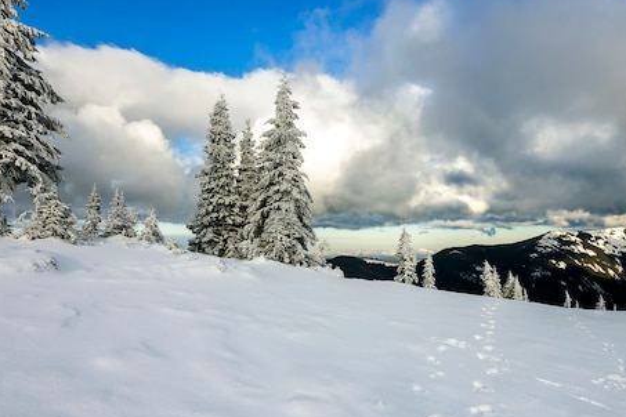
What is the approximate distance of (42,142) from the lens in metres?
20.1

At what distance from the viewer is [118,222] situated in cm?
4081

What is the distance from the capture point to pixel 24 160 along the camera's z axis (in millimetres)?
18657

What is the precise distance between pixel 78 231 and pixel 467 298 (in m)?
19.0

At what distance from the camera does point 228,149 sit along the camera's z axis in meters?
32.7

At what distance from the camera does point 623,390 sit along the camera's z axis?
8072 mm

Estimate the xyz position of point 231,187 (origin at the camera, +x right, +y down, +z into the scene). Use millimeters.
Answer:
(-6327, -1683, 33021)

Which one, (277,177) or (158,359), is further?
(277,177)

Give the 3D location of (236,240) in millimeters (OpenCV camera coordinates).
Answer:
(-5812, 2521, 32585)

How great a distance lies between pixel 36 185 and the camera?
64.3 ft

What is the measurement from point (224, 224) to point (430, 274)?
109 ft

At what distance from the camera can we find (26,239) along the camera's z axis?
17025 mm

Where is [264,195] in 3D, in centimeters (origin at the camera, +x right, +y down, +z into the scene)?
(-327, -91, 2889)

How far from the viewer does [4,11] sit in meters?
19.5

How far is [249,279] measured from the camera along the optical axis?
49.6 ft

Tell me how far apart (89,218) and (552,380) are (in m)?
45.7

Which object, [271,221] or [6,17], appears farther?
[271,221]

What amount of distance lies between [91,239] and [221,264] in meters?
10.2

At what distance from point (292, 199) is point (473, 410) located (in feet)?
73.3

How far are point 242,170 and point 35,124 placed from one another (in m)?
16.5

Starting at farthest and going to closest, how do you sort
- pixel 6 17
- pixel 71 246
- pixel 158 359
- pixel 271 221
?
pixel 271 221, pixel 6 17, pixel 71 246, pixel 158 359

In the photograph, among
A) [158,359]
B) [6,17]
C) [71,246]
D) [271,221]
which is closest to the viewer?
[158,359]

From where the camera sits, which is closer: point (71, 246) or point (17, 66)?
point (71, 246)
